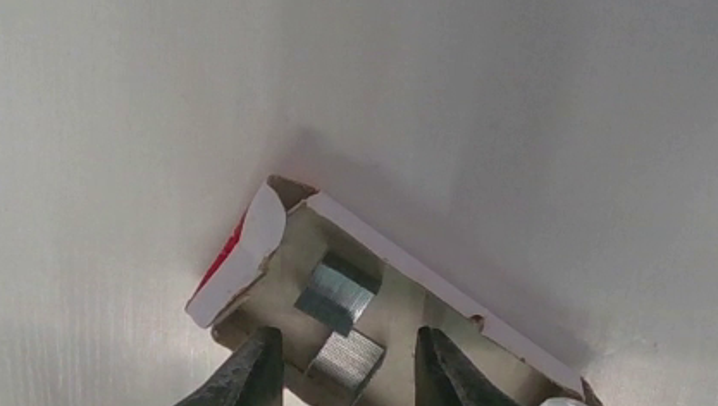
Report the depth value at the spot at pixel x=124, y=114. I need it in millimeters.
roughly 152 mm

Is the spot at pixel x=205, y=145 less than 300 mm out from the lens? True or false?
true

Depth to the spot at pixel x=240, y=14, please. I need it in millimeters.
roughly 142 mm

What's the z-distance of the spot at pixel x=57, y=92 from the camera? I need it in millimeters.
roughly 153 mm

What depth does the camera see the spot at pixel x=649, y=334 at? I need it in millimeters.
roughly 145 mm

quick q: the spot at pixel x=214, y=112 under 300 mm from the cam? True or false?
true

